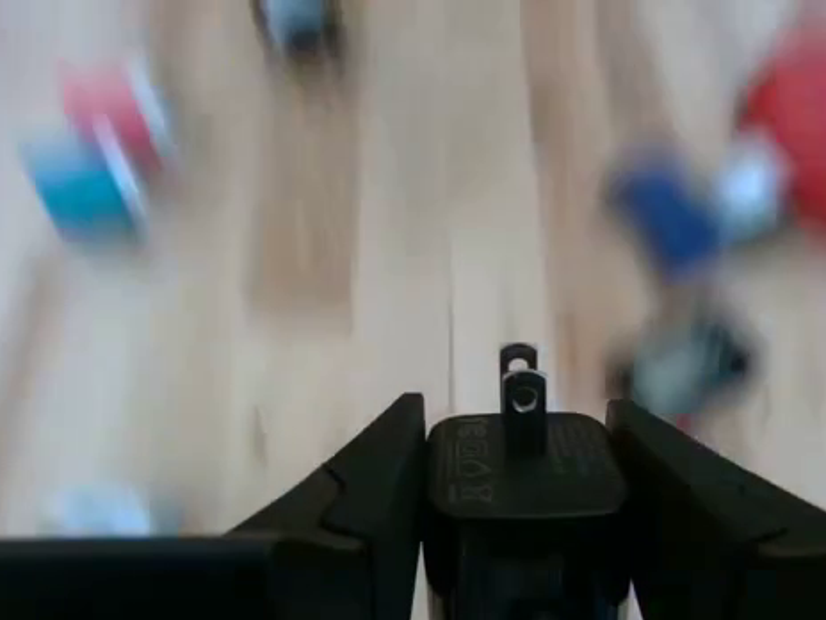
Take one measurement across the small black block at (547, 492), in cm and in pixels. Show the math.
True size ≈ 2.7 cm
Edges: (428, 492), (625, 492)
Size in pixels = 625 − 428 = 197 px
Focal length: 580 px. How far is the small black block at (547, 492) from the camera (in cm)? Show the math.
Depth = focal length × true size ÷ size in pixels = 580 × 2.7 ÷ 197 = 7.9 cm
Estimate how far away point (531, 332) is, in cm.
26.0
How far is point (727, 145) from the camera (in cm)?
32.2
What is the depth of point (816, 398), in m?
0.27
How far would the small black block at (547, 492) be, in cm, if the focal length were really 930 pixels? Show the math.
Depth = focal length × true size ÷ size in pixels = 930 × 2.7 ÷ 197 = 12.7 cm
